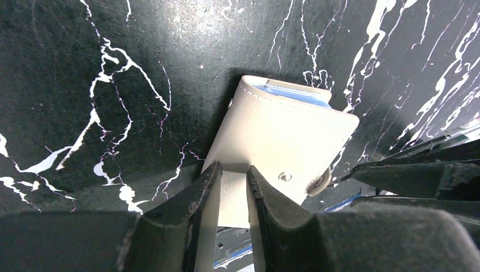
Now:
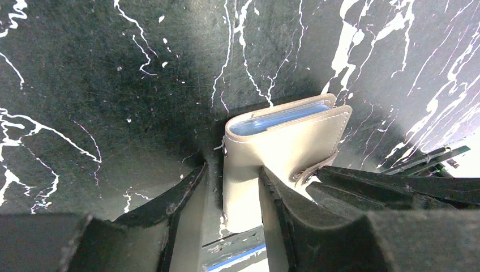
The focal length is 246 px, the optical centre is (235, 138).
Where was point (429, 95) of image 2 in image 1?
[439, 73]
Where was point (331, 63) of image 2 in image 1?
[366, 27]
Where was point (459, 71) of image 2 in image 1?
[465, 50]
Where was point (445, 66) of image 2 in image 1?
[454, 43]
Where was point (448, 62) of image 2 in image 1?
[457, 39]
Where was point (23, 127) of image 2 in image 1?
[117, 61]
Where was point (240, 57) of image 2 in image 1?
[299, 11]
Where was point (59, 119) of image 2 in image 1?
[147, 57]
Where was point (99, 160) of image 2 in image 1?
[169, 107]
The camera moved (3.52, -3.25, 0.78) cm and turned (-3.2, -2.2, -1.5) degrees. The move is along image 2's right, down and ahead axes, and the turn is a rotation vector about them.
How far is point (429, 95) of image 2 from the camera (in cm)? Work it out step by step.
Match in image 1: (439, 73)
Lens distortion: small
With the camera's turn undone = (439, 73) rotated by (3.2, 2.2, 1.5) degrees = (461, 61)
Shift in y = 61 − 95 = -34 px
Pixels from centre = 61 − 138 = -77 px
Depth = (focal length × move down − pixels from centre × move ahead) ÷ shift = (246 × (-3.25) − (-77) × 0.78) ÷ (-34) = (-799.5 − (-60.06)) ÷ (-34) = -739.44 ÷ (-34) = 21.7 cm
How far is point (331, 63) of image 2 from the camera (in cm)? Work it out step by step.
Match in image 1: (366, 27)
Lens distortion: small
With the camera's turn undone = (366, 27) rotated by (3.2, 2.2, 1.5) degrees = (385, 11)
Shift in x = 385 − 331 = 54 px
Pixels from centre = 385 − 235 = 150 px
Depth = (focal length × move right − pixels from centre × move ahead) ÷ shift = (246 × 3.52 − 150 × 0.78) ÷ 54 = (865.92 − 117) ÷ 54 = 748.92 ÷ 54 = 13.9 cm
